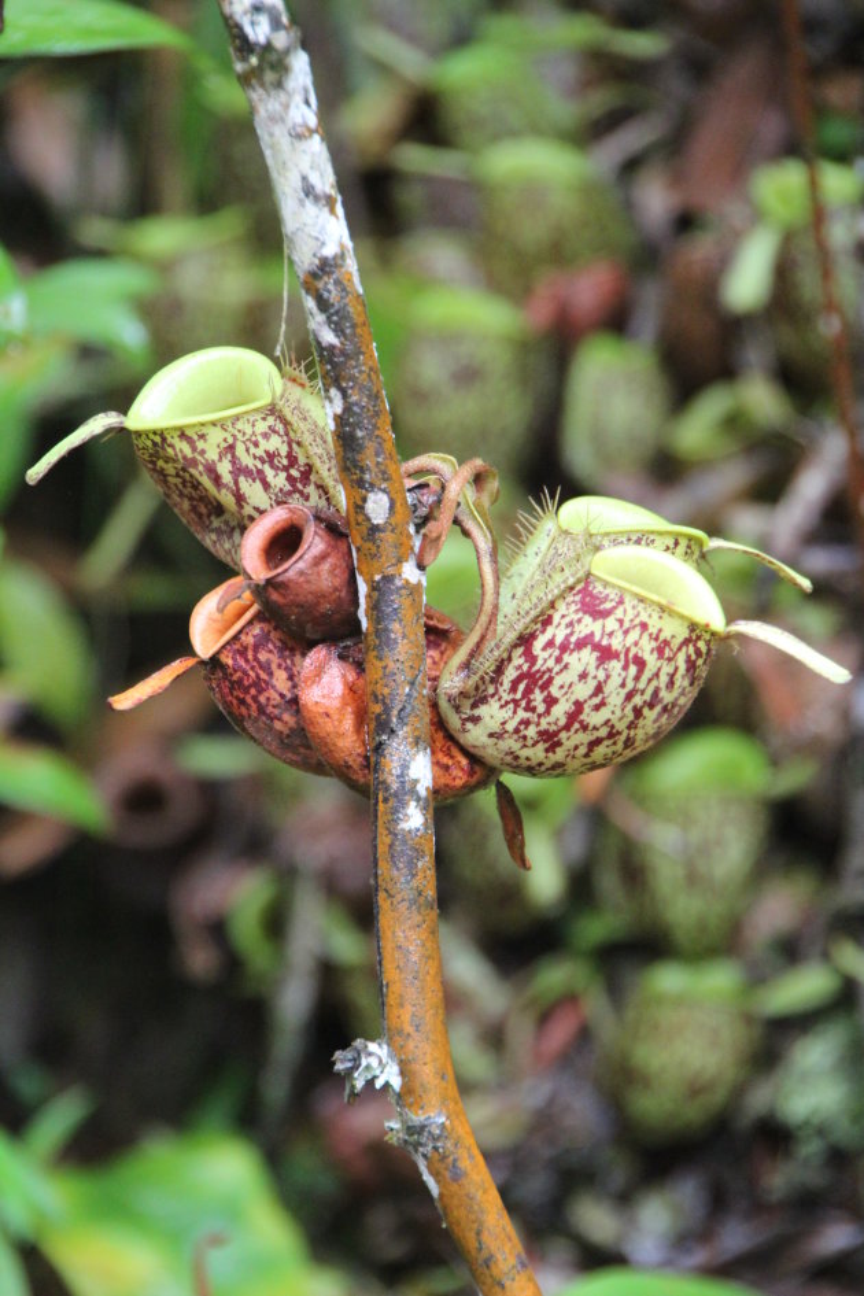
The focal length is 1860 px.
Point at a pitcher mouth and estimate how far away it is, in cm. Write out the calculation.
Location: (205, 390)
Opposite edges: (128, 413), (277, 369)
Span in the image = sqrt((277 - 128)^2 + (413 - 369)^2) = 155 px
Physical span ≈ 2.9 cm
Depth = focal length * physical span / span in the image = 1860 * 2.9 / 155 = 34.8 cm
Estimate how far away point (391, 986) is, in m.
0.318
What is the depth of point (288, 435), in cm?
34.3
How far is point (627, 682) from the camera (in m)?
0.332
